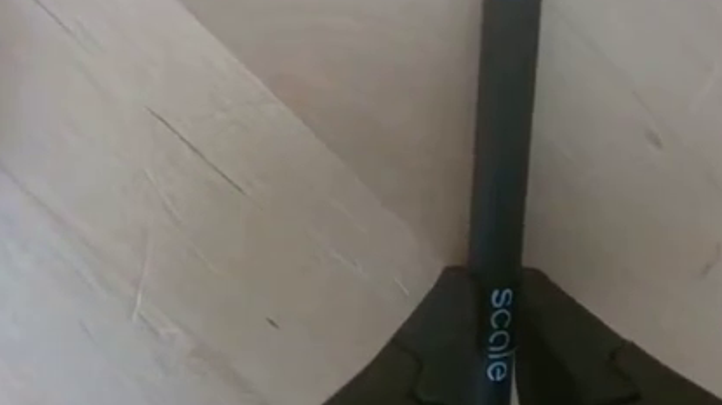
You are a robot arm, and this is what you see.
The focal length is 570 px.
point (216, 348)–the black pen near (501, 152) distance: 6.9 centimeters
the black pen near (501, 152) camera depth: 9.3 centimeters
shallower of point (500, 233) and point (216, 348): Point (500, 233)
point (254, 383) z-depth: 11.8 centimeters
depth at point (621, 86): 9.5 centimeters
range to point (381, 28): 9.9 centimeters
